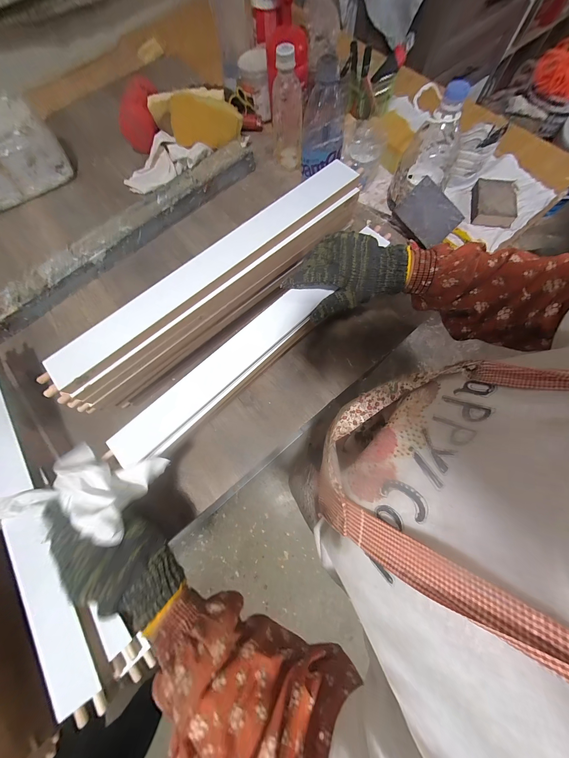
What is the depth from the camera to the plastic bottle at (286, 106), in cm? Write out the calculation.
Edges: (287, 42), (286, 169)
Real size across the view ~ 23.5 cm
Size in pixels = sqrt((287 - 286)**2 + (169 - 42)**2) = 127 px
Focal length ~ 240 px
Depth = focal length * real size / size in pixels = 240 * 23.5 / 127 = 44.4 cm
